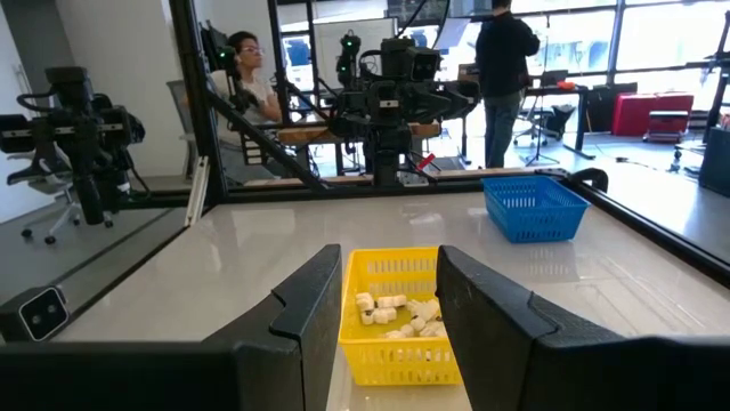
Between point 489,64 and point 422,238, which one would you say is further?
point 489,64

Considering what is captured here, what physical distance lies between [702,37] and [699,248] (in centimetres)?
389.4

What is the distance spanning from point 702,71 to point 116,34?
4.924 m

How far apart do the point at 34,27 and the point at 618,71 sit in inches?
192.10

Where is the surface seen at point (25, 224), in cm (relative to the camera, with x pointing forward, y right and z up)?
(226.5, -206.4, -12.2)

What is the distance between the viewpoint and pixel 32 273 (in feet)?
5.265

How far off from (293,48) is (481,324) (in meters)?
2.779

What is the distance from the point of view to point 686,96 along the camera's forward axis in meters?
3.076

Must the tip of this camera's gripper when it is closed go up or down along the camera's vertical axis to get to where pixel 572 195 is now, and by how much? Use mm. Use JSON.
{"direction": "up", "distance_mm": 32}

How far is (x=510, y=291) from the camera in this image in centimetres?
7.7

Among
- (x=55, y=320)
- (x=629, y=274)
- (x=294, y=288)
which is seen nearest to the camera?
(x=294, y=288)

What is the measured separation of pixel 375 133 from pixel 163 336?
0.474 meters

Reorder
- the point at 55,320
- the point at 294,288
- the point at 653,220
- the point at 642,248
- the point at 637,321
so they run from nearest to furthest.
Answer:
the point at 294,288, the point at 637,321, the point at 55,320, the point at 642,248, the point at 653,220

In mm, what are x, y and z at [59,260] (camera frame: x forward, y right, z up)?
(1710, -1400, -261)

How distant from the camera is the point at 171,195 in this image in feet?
2.623

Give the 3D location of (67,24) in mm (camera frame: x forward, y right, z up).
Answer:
(3013, -2400, 1466)

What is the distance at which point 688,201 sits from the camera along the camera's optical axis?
1919mm

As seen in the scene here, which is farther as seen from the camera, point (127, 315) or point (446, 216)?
point (446, 216)

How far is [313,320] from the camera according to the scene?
0.066m

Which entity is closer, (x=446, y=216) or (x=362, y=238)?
(x=362, y=238)

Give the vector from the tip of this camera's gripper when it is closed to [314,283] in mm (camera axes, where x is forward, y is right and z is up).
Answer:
(-29, -21, 2)

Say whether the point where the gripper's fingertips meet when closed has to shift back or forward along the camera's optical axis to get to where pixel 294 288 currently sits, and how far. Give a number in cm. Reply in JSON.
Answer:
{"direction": "back", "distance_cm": 3.1}

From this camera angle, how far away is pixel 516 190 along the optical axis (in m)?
0.665

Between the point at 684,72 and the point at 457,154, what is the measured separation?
7.127 ft

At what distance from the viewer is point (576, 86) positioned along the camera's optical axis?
3090mm

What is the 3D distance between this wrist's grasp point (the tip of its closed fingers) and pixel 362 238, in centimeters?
52.2

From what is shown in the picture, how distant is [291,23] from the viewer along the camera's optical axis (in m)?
2.559
